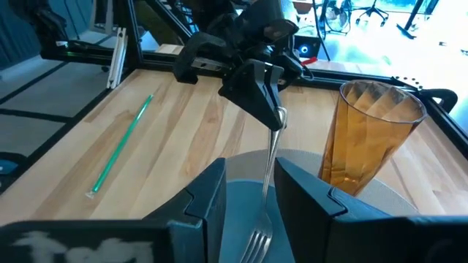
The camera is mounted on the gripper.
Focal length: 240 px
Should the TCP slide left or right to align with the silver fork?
right
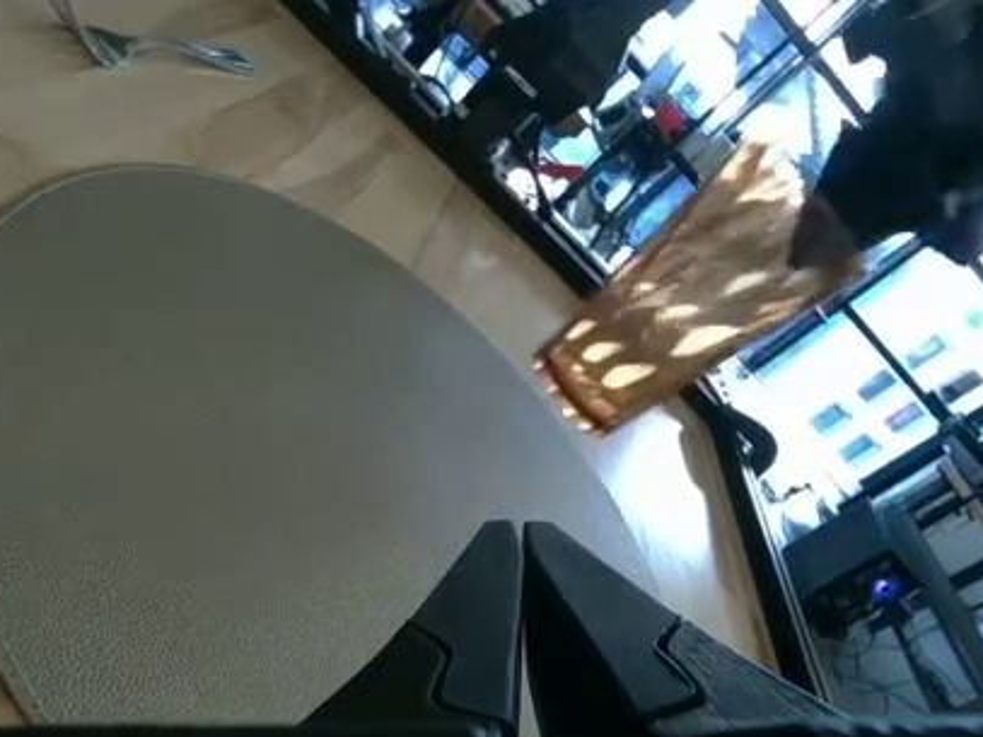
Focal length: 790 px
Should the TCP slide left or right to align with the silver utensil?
left
